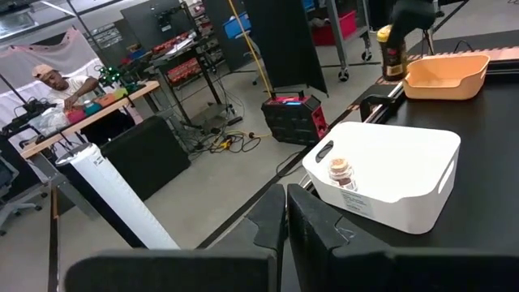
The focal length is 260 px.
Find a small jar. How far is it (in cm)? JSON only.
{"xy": [341, 169], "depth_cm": 41.6}
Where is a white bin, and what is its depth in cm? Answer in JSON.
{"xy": [402, 157], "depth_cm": 42.2}
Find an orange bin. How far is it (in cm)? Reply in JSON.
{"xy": [443, 77], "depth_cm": 61.6}
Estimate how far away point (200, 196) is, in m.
2.19
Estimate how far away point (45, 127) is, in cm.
220.6
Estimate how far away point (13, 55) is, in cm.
281.0
